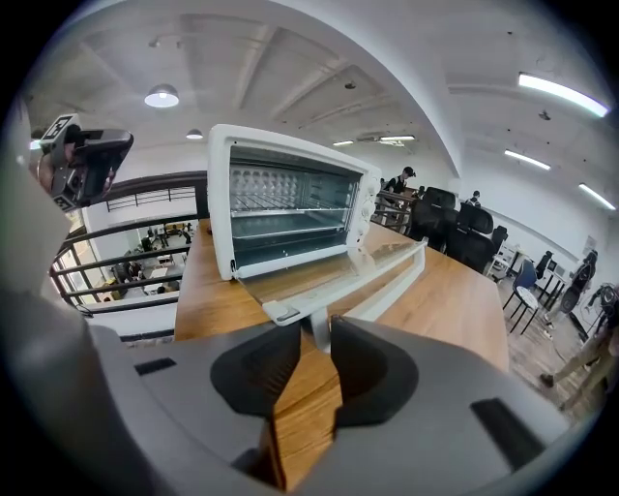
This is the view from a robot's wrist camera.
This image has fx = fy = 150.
Q1. distance from camera to point column 330, row 256 (mm)? Return JSON.
A1. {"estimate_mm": 414}

Q2. Depth to point column 334, row 132, please. [mm] Return JSON.
A2. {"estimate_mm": 5221}

Q3. Point column 435, row 321 or point column 418, row 186, farther from camera? Return JSON.
A3. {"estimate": "point column 418, row 186"}

Q4. From where this photo was taken, how far away is point column 193, row 216 (mm)? Return JSON.
A4. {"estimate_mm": 666}

Q5. how far away is point column 270, row 193 from the camera in this shot
[mm] Return JSON.
A5. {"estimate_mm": 478}

Q6. What distance is point column 228, row 257 from the camera at (mm)? Return JSON.
A6. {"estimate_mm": 236}

Q7. How distant is point column 418, row 186 from point column 435, row 321 (mm)? Return JSON.
A7. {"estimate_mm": 5573}

Q8. Based on this photo, what's the distance between point column 270, row 193 and point column 228, row 257 (mm)? Return JSON.
A8. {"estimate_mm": 315}

